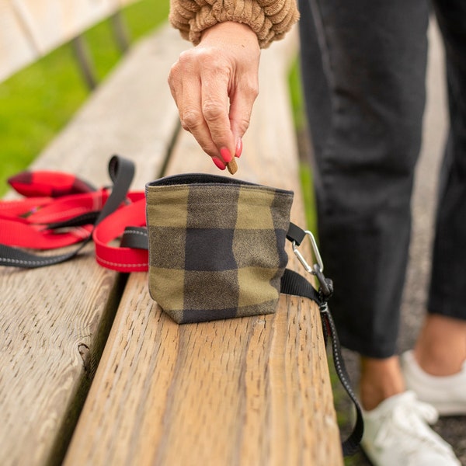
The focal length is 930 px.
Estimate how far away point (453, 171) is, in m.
1.321
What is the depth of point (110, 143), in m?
1.470
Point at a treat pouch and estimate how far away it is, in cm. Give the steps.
Position in the image: (216, 246)
Endpoints: (196, 173), (233, 316)
Apparent span = sqrt((233 - 196)^2 + (316 - 173)^2) = 148 px
Real span: about 13.8 cm
Distance from the camera = focal length * real span / apparent span = 930 * 13.8 / 148 = 86.7 cm
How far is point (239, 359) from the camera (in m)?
0.814
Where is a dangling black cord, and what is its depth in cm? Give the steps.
Position in the image: (328, 330)
Endpoints: (290, 269), (358, 446)
Apparent span = sqrt((358 - 290)^2 + (446 - 269)^2) = 190 px
Real span: about 18.7 cm
Distance from the camera = focal length * real span / apparent span = 930 * 18.7 / 190 = 91.5 cm
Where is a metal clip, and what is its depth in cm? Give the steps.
Position in the image: (315, 255)
Endpoints: (304, 231), (316, 274)
Apparent span = sqrt((316 - 304)^2 + (274 - 231)^2) = 45 px
Real span: about 4.4 cm
Distance from the camera = focal length * real span / apparent span = 930 * 4.4 / 45 = 90.9 cm
